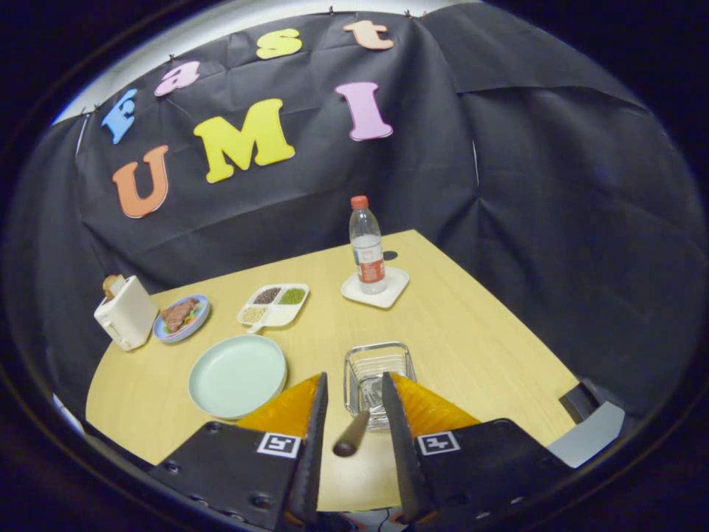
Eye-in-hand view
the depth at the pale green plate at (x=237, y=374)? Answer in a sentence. The distance from the camera to the pale green plate at (x=237, y=374) comes out to 351 mm.
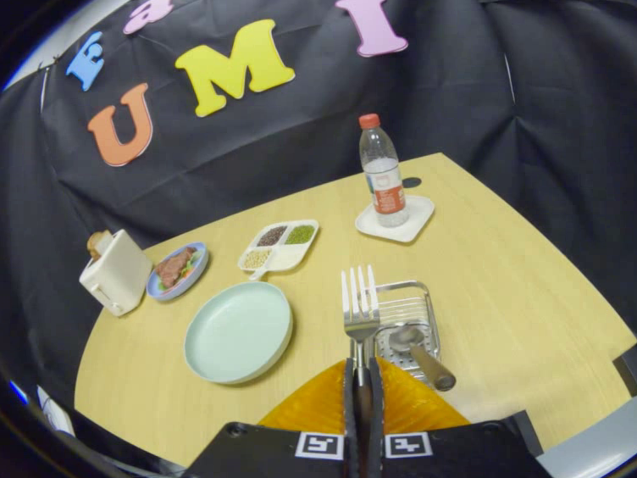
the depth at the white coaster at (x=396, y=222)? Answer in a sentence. The distance from the camera to the white coaster at (x=396, y=222) comes out to 485 mm.
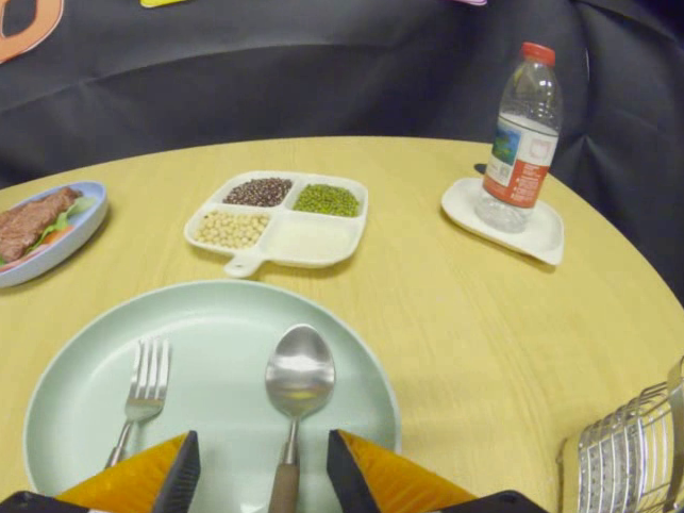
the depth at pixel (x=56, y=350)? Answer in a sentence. The distance from the camera to pixel (x=56, y=350) comes out to 182 mm.
